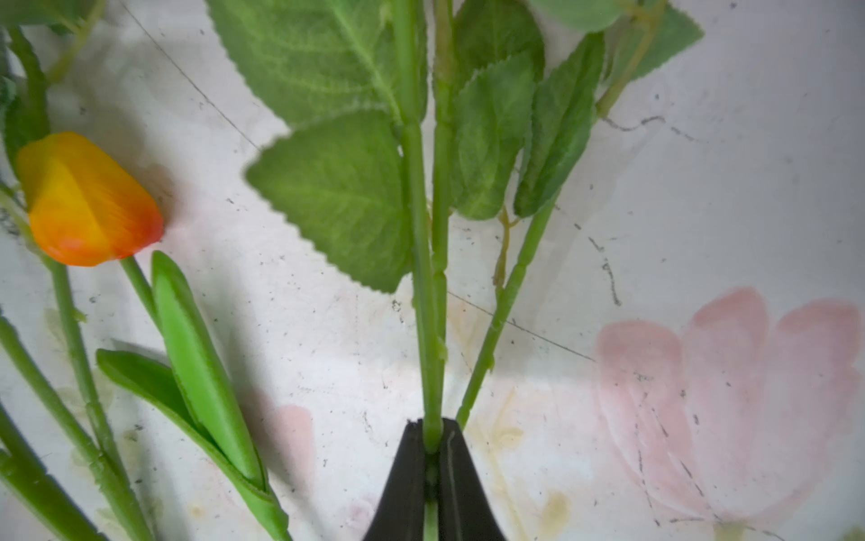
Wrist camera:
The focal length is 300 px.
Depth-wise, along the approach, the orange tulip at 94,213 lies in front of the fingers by 3.8cm.
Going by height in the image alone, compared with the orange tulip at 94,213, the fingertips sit lower.
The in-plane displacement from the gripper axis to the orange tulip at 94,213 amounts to 11.8cm left and 5.6cm up.
